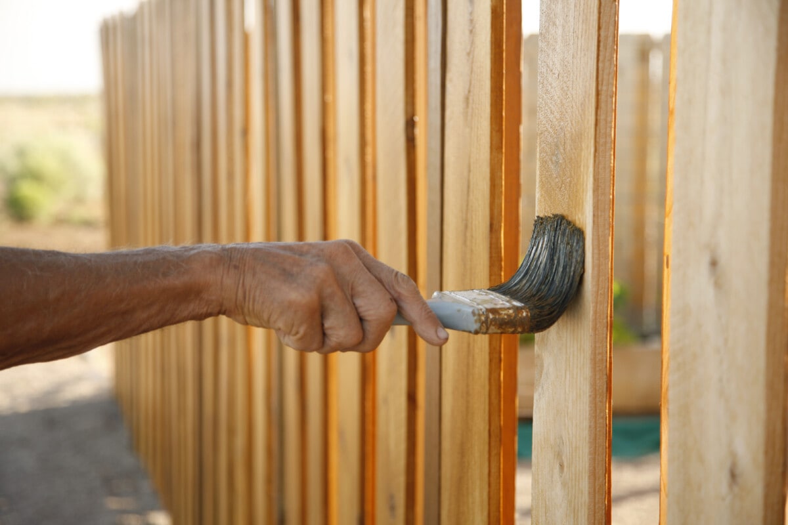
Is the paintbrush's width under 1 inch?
no

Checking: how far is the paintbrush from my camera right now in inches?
36.5

